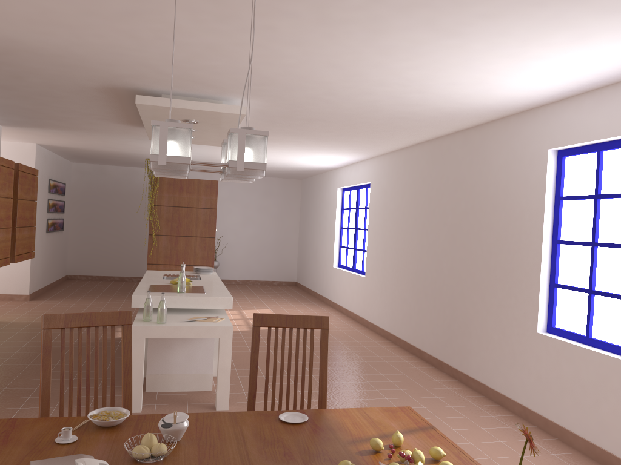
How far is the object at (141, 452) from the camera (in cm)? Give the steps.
Endpoints: (132, 452), (150, 452)
Actual span ≈ 5.5 cm
Apparent span = 150 − 132 = 18 px
Focal length ≈ 540 px
Depth = focal length × actual span / apparent span = 540 × 5.5 / 18 = 165.0 cm
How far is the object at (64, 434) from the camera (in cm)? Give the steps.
Endpoints: (55, 438), (77, 438)
Actual span ≈ 7.0 cm
Apparent span = 77 − 55 = 22 px
Depth = focal length × actual span / apparent span = 540 × 7.0 / 22 = 171.8 cm
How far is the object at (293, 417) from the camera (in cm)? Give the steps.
Endpoints: (278, 417), (308, 417)
Actual span ≈ 10.9 cm
Apparent span = 308 − 278 = 30 px
Depth = focal length × actual span / apparent span = 540 × 10.9 / 30 = 196.2 cm
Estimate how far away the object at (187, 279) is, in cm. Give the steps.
Endpoints: (170, 280), (191, 280)
Actual span ≈ 20.8 cm
Apparent span = 191 − 170 = 21 px
Depth = focal length × actual span / apparent span = 540 × 20.8 / 21 = 534.9 cm
